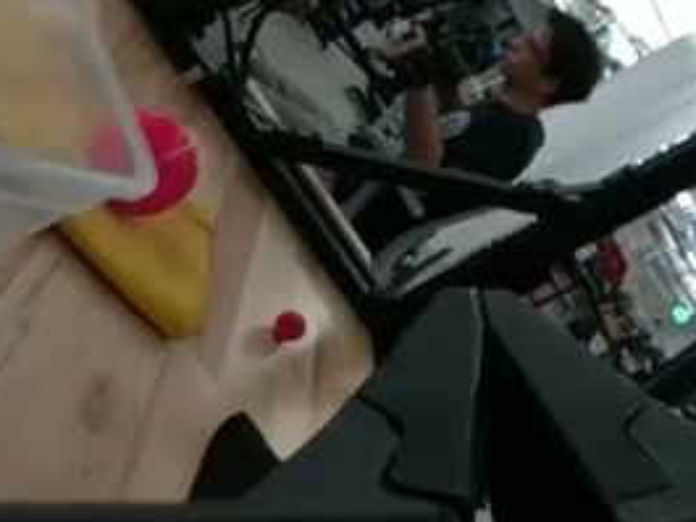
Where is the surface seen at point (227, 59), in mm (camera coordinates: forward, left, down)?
(754, 106, -180)

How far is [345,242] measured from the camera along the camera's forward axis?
2.810 feet

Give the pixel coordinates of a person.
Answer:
(544, 61)

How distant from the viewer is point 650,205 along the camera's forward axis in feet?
2.528

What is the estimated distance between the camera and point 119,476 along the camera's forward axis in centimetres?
38.6

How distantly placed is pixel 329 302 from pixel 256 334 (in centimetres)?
19.5

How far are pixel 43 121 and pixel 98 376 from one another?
120 mm

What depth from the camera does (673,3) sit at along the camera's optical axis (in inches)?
164.14

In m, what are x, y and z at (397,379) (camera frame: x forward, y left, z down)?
(0.079, -0.005, 0.011)

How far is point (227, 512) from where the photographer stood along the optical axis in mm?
37

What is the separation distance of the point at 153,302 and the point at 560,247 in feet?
1.504

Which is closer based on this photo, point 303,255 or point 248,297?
point 248,297

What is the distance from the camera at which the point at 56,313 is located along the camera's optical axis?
404 mm

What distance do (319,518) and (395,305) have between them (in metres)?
0.815

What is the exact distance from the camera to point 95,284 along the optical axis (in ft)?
1.459

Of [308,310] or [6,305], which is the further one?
[308,310]

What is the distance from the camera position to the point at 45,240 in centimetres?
42.3
